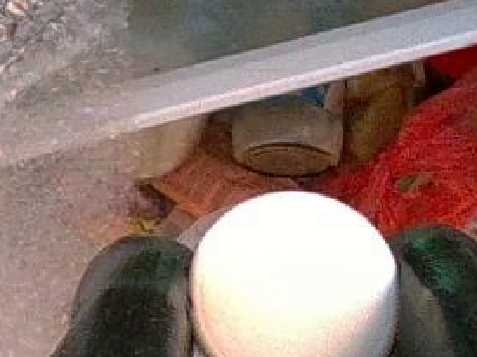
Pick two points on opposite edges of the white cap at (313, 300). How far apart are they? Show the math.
Real span: about 2.6 cm
Opposite edges: (191, 300), (396, 300)
Apparent span = 396 - 191 = 205 px
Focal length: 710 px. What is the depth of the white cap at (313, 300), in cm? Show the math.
Depth = focal length * real span / apparent span = 710 * 2.6 / 205 = 9.0 cm
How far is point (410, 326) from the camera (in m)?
0.085
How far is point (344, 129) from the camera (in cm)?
50.7
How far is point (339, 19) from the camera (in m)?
0.396
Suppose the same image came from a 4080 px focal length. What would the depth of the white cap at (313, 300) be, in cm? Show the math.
Depth = focal length * real span / apparent span = 4080 * 2.6 / 205 = 51.7 cm
